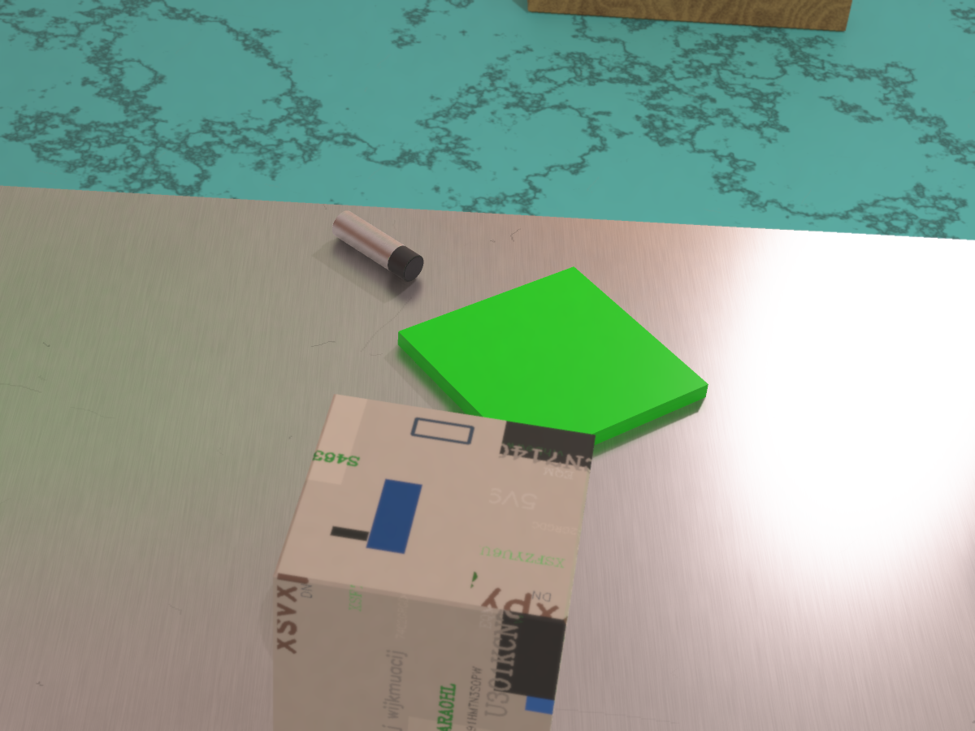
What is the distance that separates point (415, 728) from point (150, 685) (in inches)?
9.21

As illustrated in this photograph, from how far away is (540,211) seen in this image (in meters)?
2.026

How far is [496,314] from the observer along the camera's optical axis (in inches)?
33.44

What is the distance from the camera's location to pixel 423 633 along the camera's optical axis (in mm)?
445

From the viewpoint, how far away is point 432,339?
32.74 inches

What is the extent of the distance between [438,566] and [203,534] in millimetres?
309

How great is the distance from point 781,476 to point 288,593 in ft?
1.276

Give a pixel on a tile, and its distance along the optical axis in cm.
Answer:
(553, 360), 82.7 cm

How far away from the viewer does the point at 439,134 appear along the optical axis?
2132 mm

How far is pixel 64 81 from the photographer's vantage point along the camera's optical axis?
215.9 centimetres

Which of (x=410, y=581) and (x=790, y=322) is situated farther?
(x=790, y=322)

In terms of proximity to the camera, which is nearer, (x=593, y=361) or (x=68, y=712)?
(x=68, y=712)

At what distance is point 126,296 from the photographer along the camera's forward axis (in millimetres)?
852

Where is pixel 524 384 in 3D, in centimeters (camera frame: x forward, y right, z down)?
(81.2, 1.7, 0.9)

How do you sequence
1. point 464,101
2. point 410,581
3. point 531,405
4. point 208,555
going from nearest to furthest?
point 410,581
point 208,555
point 531,405
point 464,101

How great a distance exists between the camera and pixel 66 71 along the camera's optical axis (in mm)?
2177

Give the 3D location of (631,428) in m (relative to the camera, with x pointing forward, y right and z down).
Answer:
(0.806, 0.064, 0.028)

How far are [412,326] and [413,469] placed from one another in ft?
1.208
